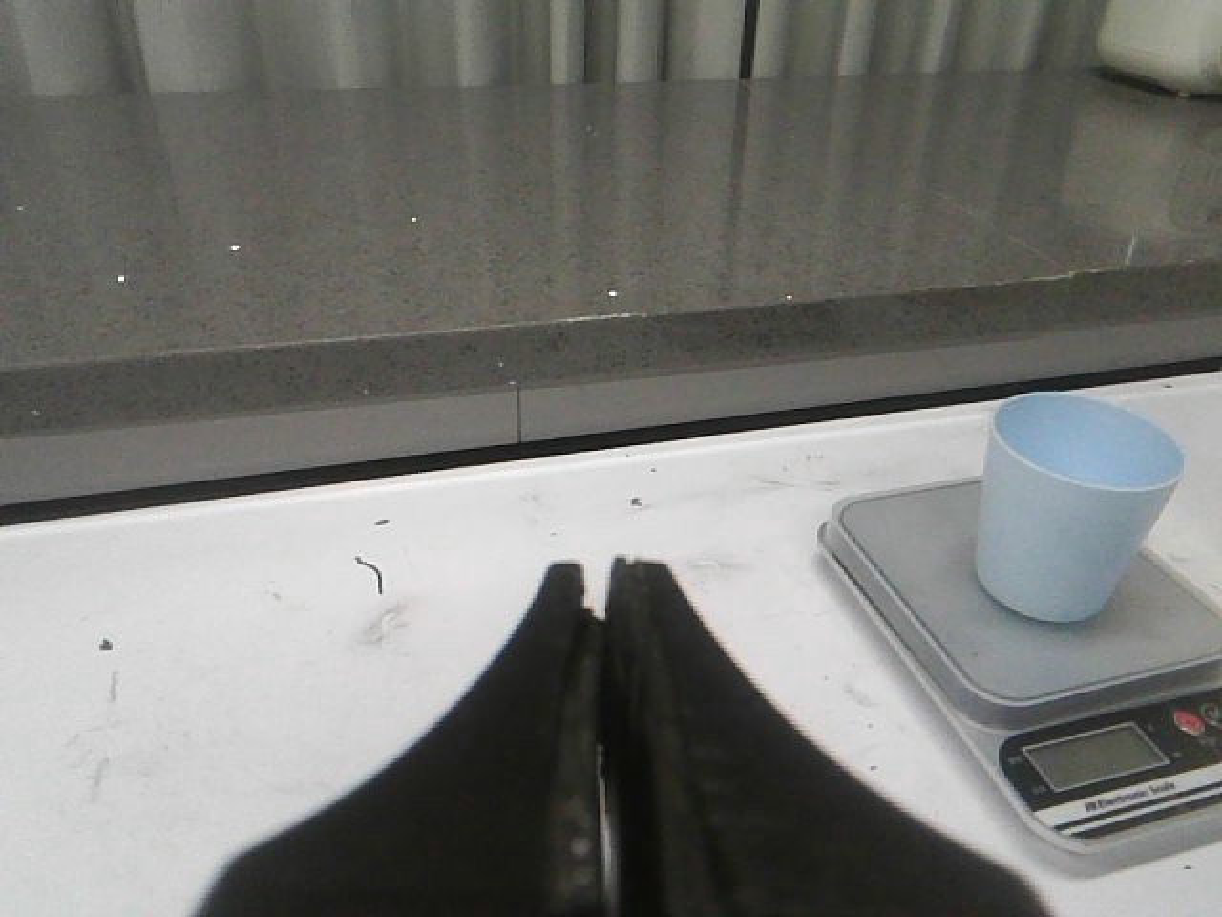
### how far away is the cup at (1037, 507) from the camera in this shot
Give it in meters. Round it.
0.38 m

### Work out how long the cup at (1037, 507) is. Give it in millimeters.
101 mm

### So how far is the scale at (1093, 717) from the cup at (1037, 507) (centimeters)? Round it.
9 cm

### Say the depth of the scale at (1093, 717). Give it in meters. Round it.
0.39 m

